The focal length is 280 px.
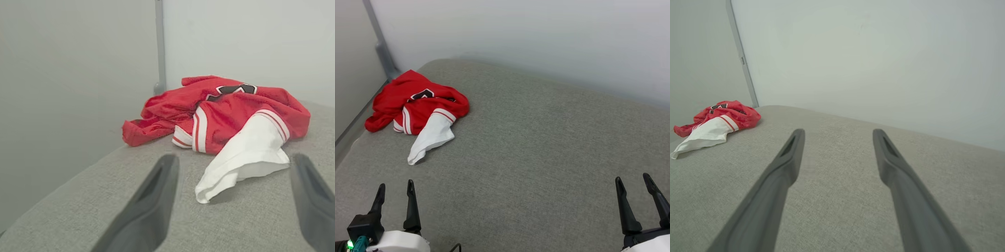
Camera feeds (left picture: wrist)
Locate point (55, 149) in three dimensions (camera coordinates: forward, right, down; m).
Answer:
(0.738, -0.253, 0.057)

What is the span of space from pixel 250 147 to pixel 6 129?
524 mm

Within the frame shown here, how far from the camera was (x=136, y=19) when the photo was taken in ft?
2.67

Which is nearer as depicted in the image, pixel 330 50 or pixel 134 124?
pixel 134 124

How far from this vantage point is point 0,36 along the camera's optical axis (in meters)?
0.58

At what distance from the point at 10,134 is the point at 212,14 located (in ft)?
1.81

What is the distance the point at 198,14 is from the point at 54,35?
1.206 ft

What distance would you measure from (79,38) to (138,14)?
19.0 centimetres

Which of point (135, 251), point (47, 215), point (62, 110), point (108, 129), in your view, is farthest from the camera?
point (108, 129)

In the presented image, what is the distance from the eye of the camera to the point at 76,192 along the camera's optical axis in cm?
34.9

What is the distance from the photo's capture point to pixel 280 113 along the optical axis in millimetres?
352

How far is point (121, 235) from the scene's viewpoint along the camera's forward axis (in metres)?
0.07

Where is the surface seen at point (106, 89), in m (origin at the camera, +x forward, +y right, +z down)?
(0.807, -0.154, -0.093)

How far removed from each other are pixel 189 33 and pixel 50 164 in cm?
50.6

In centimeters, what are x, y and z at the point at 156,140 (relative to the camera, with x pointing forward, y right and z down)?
(41.9, -1.5, 2.1)

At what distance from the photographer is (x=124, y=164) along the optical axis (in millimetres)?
377

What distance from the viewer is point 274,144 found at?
0.31m

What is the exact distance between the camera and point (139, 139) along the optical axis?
410mm

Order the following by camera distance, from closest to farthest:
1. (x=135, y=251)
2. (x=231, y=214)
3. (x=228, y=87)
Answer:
(x=135, y=251), (x=231, y=214), (x=228, y=87)

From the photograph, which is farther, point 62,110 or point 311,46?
point 62,110

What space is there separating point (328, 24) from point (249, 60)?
0.732ft

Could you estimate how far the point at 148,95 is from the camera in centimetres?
94.7

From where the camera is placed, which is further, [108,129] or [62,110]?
[108,129]
